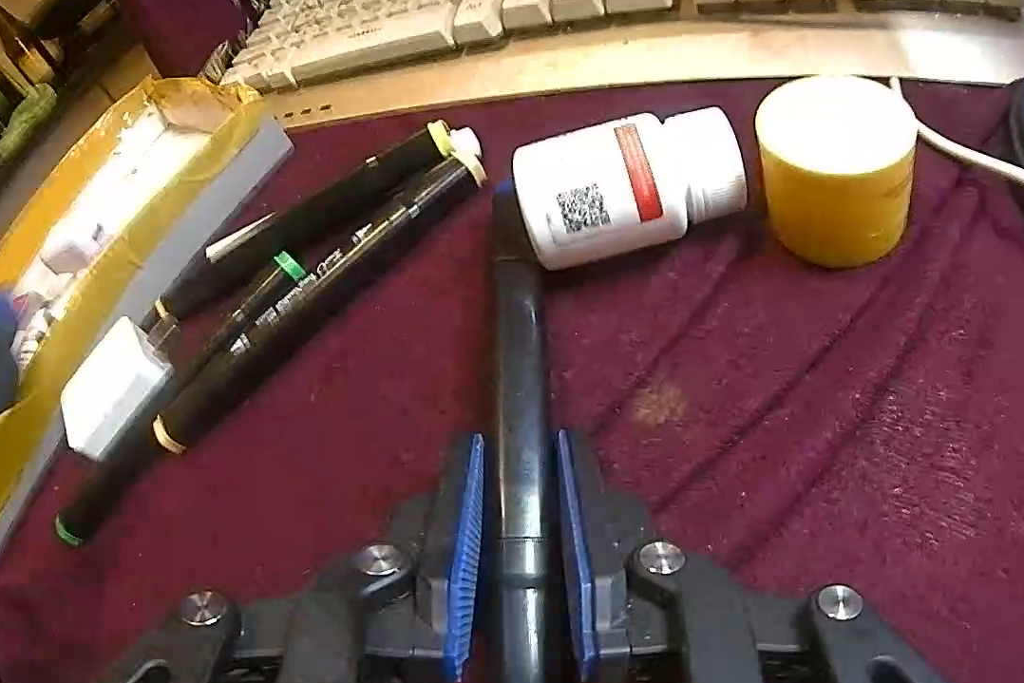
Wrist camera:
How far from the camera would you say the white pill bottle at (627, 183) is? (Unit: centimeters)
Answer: 13.9 centimeters
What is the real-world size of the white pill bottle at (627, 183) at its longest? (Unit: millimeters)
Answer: 57 millimeters
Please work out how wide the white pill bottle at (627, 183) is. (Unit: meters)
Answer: 0.032 meters
